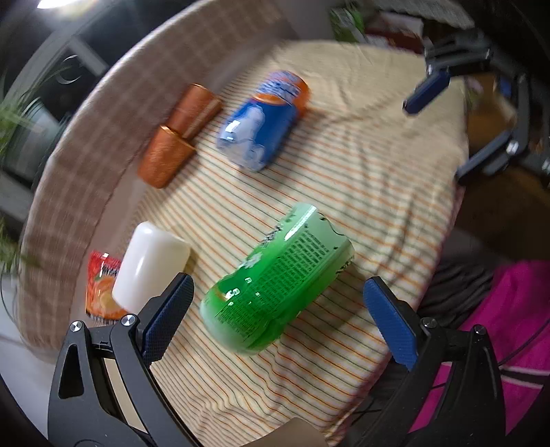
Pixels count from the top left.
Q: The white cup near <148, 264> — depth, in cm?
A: 18.3 centimetres.
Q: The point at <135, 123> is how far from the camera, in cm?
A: 25.7 centimetres.
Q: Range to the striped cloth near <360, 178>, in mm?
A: 201 millimetres.
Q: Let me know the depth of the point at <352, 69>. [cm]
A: 26.4 centimetres.
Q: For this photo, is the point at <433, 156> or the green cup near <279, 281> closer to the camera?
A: The green cup near <279, 281>.
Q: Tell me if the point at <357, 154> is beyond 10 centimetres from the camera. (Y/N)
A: Y.
